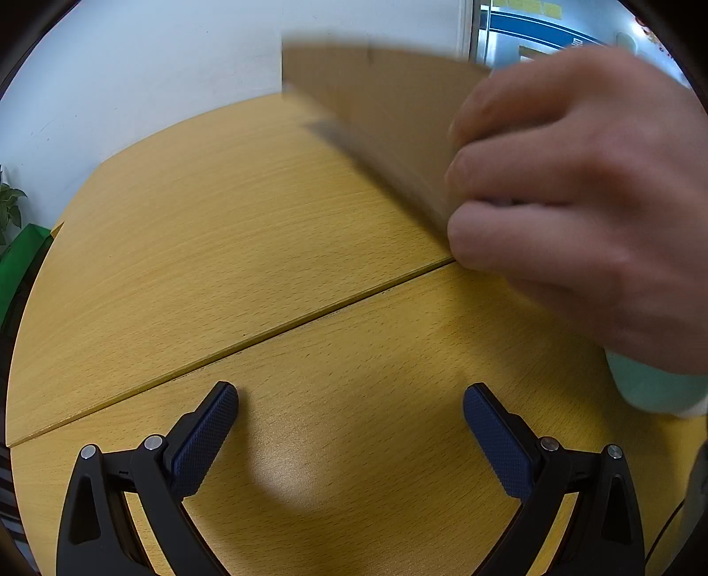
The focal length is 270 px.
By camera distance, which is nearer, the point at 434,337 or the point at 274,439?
the point at 274,439

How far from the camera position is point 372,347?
0.137 meters

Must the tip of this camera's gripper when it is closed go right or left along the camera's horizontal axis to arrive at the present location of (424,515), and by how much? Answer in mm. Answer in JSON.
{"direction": "right", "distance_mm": 32}

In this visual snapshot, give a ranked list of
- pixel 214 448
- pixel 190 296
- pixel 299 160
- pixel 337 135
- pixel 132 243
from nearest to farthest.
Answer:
pixel 214 448 < pixel 190 296 < pixel 132 243 < pixel 299 160 < pixel 337 135

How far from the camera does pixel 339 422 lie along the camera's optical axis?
0.376ft

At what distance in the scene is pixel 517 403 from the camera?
0.390 feet

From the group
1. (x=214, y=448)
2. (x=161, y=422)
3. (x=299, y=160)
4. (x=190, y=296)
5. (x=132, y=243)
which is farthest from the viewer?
(x=299, y=160)

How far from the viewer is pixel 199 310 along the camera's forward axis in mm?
143

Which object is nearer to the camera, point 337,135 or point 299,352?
point 299,352

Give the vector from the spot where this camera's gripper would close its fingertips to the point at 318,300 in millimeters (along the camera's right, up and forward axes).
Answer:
(-17, 38, 19)

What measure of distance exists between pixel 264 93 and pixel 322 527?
0.905m

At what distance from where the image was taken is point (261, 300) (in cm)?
14.8

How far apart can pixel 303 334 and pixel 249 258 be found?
0.225 feet

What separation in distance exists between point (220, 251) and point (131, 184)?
294mm

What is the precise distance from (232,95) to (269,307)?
2.540ft

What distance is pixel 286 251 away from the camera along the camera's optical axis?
17.0 cm

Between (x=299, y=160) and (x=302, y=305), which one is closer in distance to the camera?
(x=302, y=305)

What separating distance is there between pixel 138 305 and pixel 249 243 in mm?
92

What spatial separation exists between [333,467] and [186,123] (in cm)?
77.1

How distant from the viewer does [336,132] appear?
30.9 cm

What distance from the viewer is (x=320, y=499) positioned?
93 millimetres

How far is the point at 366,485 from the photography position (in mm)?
98

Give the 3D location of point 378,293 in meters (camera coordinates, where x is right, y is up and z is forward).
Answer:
(0.016, 0.007, 0.155)

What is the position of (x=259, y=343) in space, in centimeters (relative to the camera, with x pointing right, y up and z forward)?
(-4.7, -2.0, 13.4)

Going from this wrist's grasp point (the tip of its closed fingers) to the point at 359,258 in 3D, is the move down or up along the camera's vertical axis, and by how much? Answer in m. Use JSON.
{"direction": "up", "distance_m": 0.063}

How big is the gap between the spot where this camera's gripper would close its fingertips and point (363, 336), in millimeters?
22

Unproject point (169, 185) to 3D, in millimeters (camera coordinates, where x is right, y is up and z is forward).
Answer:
(-213, 142, 246)
